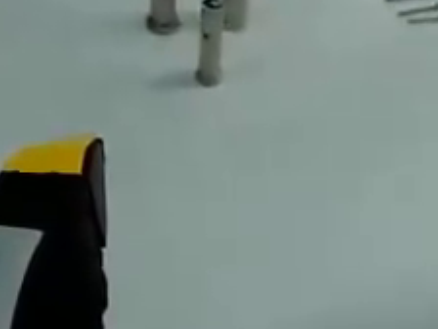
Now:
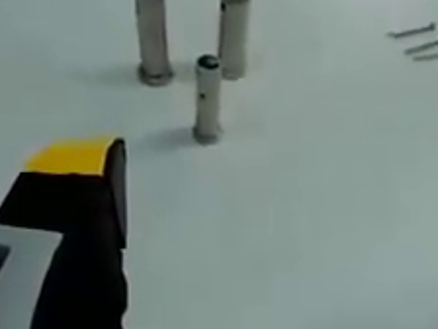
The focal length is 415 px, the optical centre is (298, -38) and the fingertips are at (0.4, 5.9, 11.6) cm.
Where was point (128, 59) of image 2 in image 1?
[137, 9]
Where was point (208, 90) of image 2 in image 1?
[211, 32]
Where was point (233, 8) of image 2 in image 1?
out of view
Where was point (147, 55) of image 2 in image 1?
[156, 5]
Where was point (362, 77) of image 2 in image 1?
[358, 35]
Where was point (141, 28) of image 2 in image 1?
out of view
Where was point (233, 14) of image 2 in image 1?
out of view
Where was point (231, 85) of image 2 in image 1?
[233, 36]
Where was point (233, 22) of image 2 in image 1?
out of view
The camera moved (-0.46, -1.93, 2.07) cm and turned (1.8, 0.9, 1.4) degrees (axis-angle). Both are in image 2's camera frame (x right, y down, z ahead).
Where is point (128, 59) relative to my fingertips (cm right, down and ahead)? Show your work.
Same point in image 1: (137, 9)
Lens distortion: too large to triangulate
Depth by eye ≈ 28.1 cm
Right of the camera ≈ -12.5 cm
Down from the camera ≈ 7.1 cm
Offset = (right, down, depth) - fingertips = (-12.5, 7.1, 28.1) - (0.4, 5.9, 11.6) = (-12.9, 1.2, 16.5) cm
Is that point where the fingertips would close? no
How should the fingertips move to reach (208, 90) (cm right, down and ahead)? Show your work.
Same point in image 1: (211, 32)
Lens distortion: too large to triangulate
Depth by eye ≈ 21.3 cm
Right of the camera ≈ -4.9 cm
Down from the camera ≈ 6.9 cm
Offset = (right, down, depth) - fingertips = (-4.9, 6.9, 21.3) - (0.4, 5.9, 11.6) = (-5.3, 1.0, 9.7) cm
Is that point where the fingertips would close? no
